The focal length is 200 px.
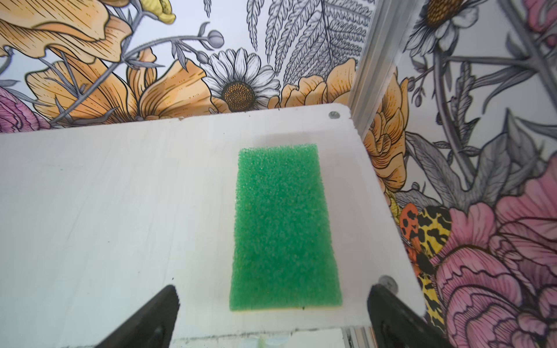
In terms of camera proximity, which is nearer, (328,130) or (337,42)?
(328,130)

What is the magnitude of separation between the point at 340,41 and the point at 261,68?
0.391 ft

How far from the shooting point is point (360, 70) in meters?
0.309

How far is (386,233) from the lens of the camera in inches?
5.64

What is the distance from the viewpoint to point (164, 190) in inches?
6.85

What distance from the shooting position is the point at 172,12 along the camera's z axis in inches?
9.42

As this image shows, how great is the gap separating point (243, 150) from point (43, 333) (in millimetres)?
174

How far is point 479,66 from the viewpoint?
174mm

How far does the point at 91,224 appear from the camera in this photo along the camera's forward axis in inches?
6.36

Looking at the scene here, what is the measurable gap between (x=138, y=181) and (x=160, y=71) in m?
0.187

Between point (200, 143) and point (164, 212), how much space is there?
0.073 meters

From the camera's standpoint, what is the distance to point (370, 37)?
28.1 centimetres

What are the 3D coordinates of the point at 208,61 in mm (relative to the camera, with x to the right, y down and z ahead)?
(-95, -164, 283)

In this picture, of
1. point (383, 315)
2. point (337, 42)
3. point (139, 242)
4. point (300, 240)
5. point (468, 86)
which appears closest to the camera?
point (383, 315)

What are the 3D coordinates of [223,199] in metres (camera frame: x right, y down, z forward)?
(-0.043, 0.014, 0.165)

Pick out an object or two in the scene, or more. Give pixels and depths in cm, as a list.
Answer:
- green-topped sponge (285,229): 12.8 cm

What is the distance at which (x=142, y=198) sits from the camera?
171 millimetres

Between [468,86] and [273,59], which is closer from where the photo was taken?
[468,86]
